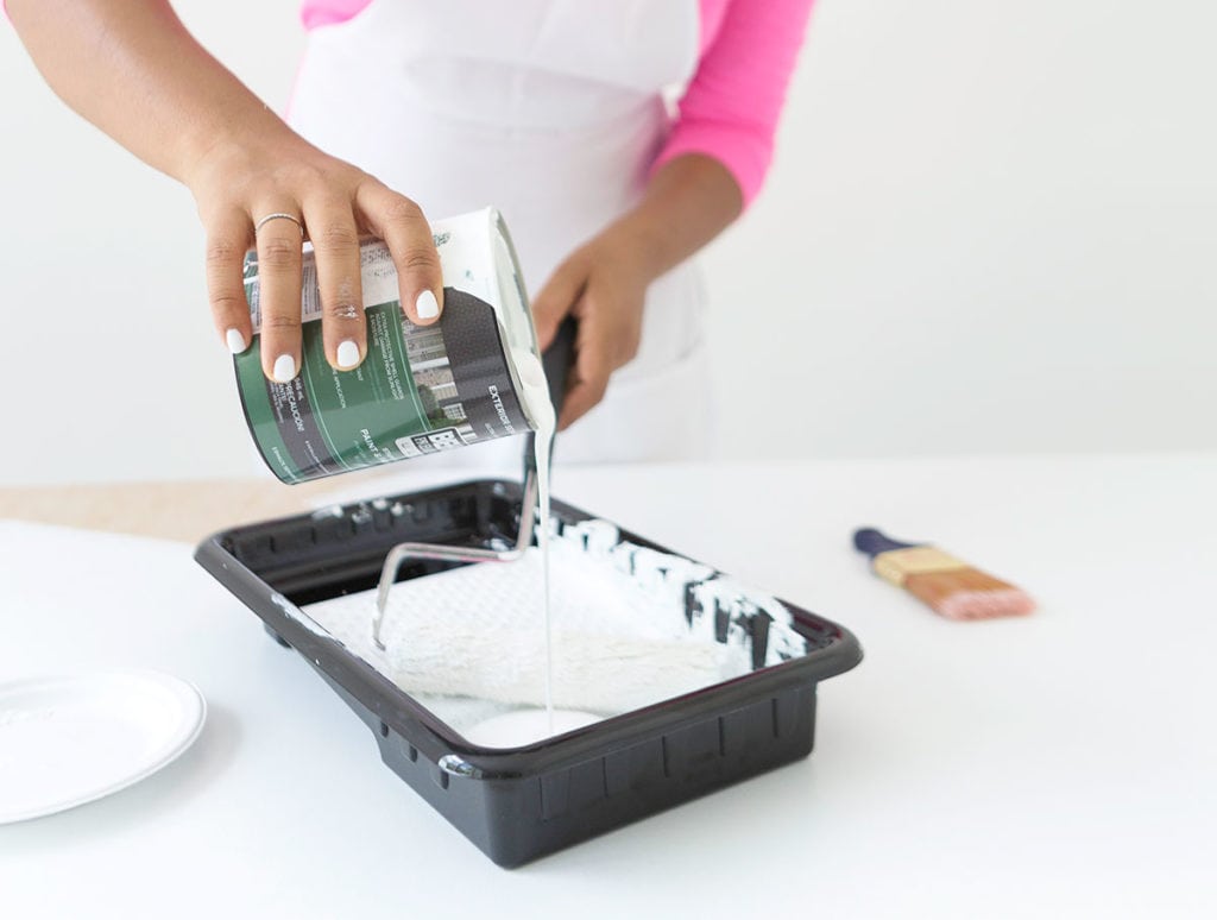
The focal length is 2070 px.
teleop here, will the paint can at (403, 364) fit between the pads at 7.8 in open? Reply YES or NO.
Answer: YES
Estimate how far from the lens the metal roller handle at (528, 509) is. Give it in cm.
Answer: 114.6 cm
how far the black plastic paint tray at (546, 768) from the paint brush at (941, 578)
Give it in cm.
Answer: 36.5 cm
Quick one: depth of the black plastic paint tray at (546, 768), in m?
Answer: 0.877 m
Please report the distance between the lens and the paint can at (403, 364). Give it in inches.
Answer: 36.4 in
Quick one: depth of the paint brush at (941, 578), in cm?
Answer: 116.6 cm
